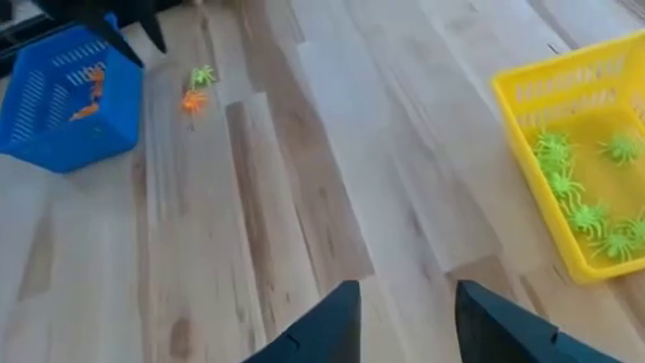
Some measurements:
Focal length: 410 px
[request] Up or down from the gripper's aim in the wrist cam: how far to the yellow basket @ (617,87)? Answer in a sentence.
[reply] It's 0.047 meters up.
[request] Which way is the blue basket @ (61,144), left or right of the gripper jaws? Tell me briefly.
[reply] The blue basket @ (61,144)? left.
[request] How much approach distance remains between the fingertips and the yellow basket @ (617,87)? Answer in a sentence.
[reply] The yellow basket @ (617,87) is 0.217 meters ahead.
[request] Lateral offset direction of the yellow basket @ (617,87) relative to the TCP: left or right? Answer in a sentence.
[reply] For the yellow basket @ (617,87), it's right.
